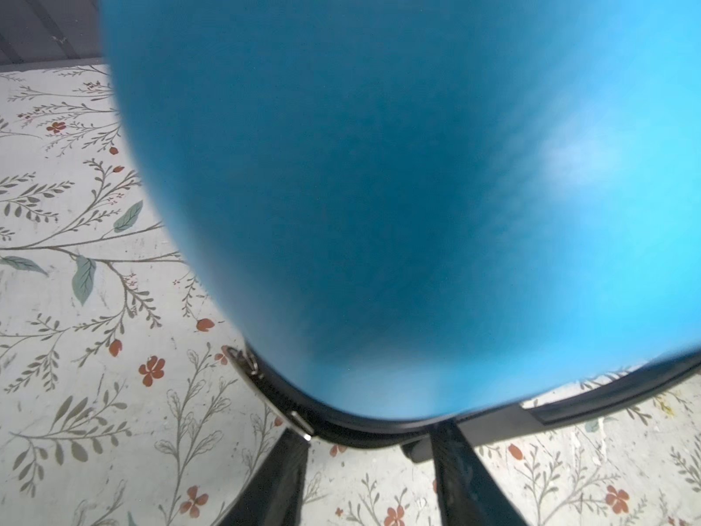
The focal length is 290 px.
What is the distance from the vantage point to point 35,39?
0.358m

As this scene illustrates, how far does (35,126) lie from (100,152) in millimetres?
74

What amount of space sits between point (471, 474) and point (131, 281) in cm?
25.3

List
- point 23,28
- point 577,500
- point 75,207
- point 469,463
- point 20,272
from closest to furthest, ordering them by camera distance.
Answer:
point 469,463 → point 577,500 → point 20,272 → point 75,207 → point 23,28

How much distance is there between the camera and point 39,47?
14.37 inches

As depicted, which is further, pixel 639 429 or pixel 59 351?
pixel 59 351

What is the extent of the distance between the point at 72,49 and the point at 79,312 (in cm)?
33.5

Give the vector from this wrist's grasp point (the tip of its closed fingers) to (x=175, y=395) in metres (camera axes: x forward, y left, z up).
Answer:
(0.103, 0.117, -0.028)

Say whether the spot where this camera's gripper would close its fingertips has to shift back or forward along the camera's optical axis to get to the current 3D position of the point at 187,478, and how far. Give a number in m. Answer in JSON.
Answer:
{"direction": "forward", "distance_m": 0.083}

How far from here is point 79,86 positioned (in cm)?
32.6

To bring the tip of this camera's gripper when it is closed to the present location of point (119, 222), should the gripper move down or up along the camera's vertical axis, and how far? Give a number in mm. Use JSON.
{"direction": "up", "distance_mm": 82}

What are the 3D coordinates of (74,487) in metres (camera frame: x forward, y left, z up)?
(0.176, 0.154, -0.117)

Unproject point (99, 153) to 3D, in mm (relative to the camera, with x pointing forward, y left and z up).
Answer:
(286, 228, 93)

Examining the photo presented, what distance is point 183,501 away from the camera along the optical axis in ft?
0.566

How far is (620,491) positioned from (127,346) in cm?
32.7

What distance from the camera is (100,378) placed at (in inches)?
7.94

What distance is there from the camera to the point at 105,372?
203 millimetres

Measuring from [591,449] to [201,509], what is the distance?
0.239m

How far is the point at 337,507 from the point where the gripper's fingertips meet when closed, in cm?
11.1

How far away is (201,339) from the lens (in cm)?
21.2

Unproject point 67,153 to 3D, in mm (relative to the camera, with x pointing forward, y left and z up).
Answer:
(285, 254, 93)

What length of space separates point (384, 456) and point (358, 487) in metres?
0.022

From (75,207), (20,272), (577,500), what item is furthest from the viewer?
(75,207)

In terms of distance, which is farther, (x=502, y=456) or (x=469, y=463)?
(x=502, y=456)

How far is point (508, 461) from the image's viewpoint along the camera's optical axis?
0.580 feet

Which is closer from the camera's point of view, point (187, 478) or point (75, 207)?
point (187, 478)

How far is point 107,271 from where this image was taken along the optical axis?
234 mm
